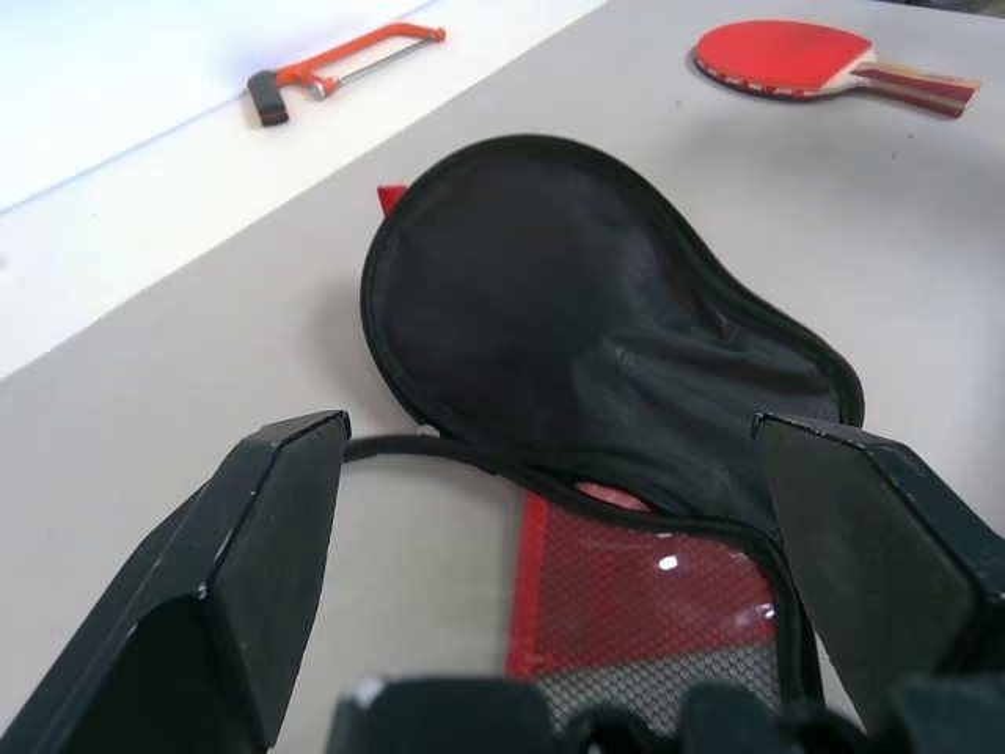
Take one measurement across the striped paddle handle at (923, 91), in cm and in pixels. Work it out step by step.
Actual size ≈ 8.5 cm
Edge pixels: (867, 82), (969, 99)
Size in pixels = √((969 − 867)² + (99 − 82)²) = 103 px
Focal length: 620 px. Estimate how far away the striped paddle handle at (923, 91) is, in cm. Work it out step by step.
Depth = focal length × actual size ÷ size in pixels = 620 × 8.5 ÷ 103 = 51.2 cm
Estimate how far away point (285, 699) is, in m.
0.073
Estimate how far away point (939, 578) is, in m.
0.063
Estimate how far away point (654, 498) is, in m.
0.270
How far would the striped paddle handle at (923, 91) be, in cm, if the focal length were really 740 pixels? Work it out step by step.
Depth = focal length × actual size ÷ size in pixels = 740 × 8.5 ÷ 103 = 61.1 cm
